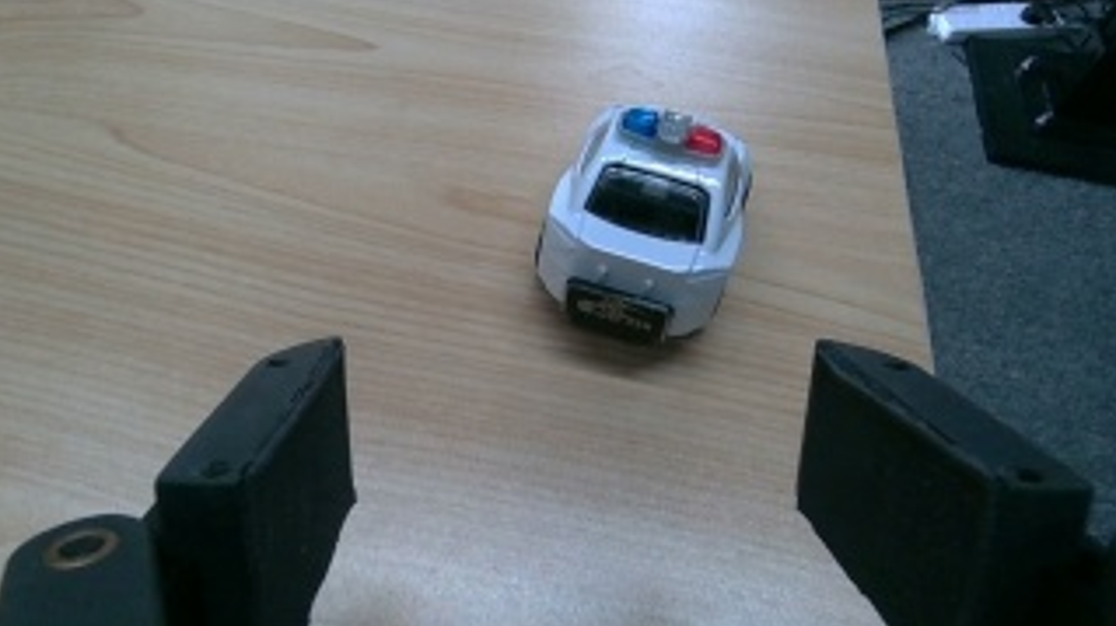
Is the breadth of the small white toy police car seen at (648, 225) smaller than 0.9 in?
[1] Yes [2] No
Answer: [2] No
